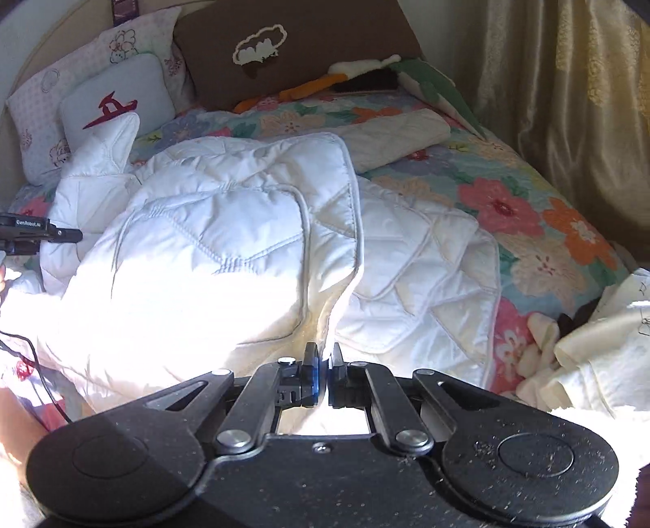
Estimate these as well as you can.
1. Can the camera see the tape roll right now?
No
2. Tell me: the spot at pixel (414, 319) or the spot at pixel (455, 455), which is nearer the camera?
The spot at pixel (455, 455)
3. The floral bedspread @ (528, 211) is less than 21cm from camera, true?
No
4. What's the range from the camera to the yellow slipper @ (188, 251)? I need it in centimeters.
Not in view
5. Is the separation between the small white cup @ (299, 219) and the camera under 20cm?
No small white cup in view
